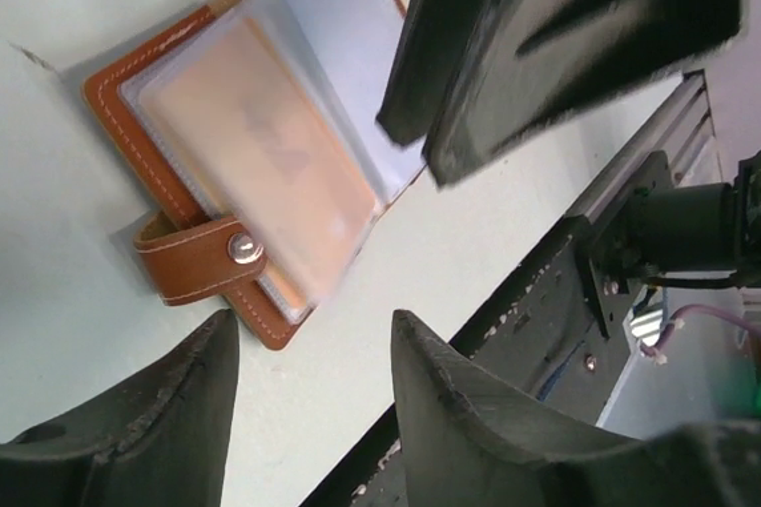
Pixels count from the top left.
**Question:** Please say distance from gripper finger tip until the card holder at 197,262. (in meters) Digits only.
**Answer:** 0.041

